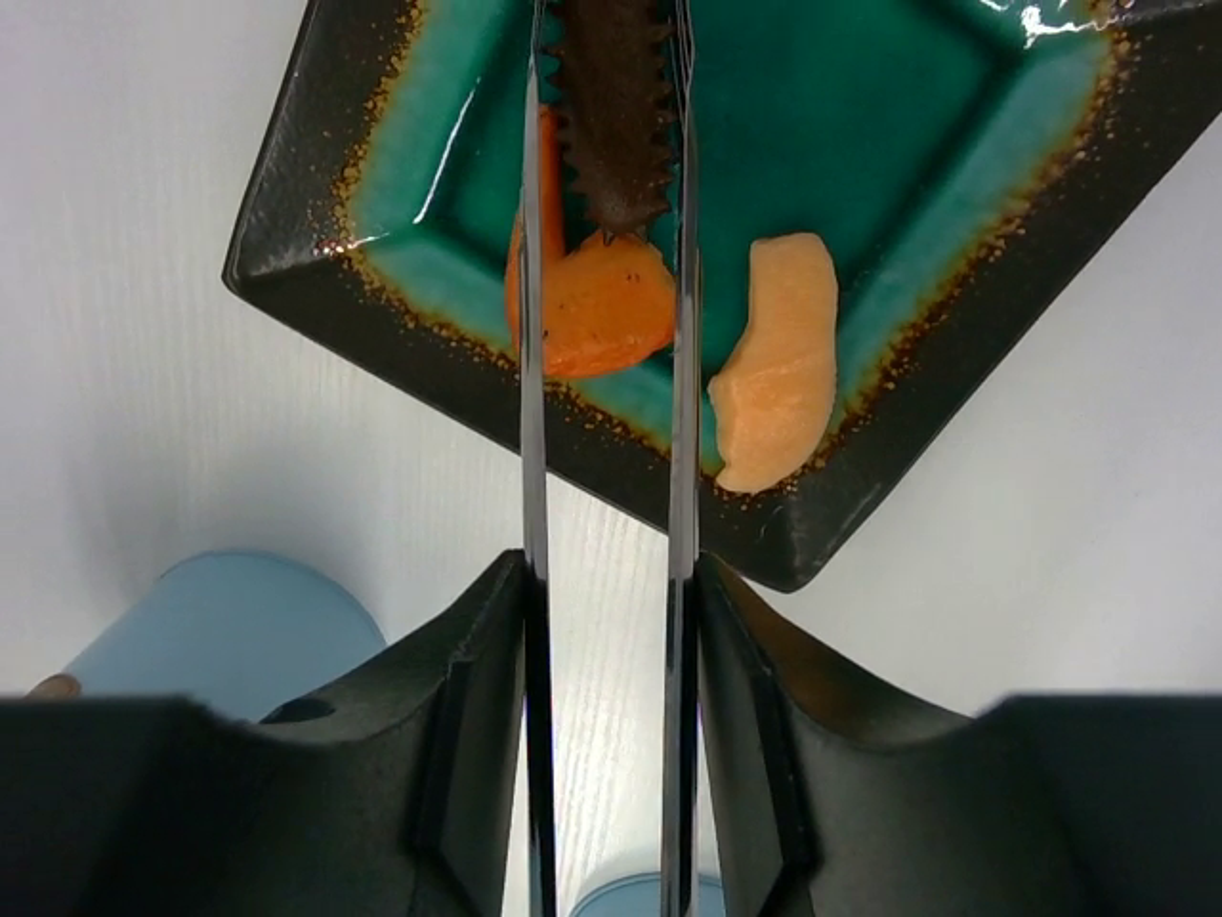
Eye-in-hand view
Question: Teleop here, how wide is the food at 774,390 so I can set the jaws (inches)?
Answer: Approximately 1.2 inches.

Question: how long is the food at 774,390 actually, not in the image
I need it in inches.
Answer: Approximately 2.9 inches.

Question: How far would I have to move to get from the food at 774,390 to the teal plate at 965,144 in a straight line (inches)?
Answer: Approximately 3.2 inches.

